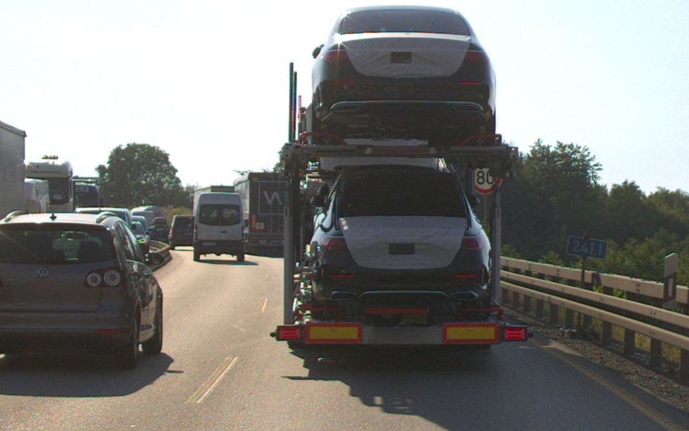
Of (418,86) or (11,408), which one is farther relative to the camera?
(418,86)

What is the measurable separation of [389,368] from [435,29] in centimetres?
354

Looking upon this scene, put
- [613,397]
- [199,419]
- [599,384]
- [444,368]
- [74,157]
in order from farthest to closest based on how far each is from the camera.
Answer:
1. [74,157]
2. [444,368]
3. [599,384]
4. [613,397]
5. [199,419]

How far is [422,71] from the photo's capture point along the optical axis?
2021 centimetres

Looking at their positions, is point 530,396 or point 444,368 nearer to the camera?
point 530,396

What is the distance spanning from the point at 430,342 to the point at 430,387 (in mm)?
1065

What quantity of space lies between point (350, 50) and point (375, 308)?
3.23 meters

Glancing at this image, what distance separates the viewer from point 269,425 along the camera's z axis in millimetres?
15527

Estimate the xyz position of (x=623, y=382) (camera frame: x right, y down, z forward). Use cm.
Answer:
(267, 158, 1976)

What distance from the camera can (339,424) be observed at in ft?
51.1

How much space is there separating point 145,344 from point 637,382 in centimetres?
488

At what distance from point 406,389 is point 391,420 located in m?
2.69

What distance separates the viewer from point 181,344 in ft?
82.1

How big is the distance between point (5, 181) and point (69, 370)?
31.1 metres

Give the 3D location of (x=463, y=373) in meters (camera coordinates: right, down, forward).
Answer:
(1.19, 1.57, 20.78)

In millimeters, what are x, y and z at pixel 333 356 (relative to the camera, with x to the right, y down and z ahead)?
(-117, 1573, 23268)

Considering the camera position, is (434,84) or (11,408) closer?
(11,408)

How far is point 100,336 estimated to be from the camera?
65.1 ft

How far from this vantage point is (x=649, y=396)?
18118mm

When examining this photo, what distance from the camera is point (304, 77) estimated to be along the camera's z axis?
24666 millimetres

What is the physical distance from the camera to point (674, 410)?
1678 cm

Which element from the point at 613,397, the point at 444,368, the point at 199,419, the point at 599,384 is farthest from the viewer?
the point at 444,368

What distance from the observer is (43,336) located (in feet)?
65.0
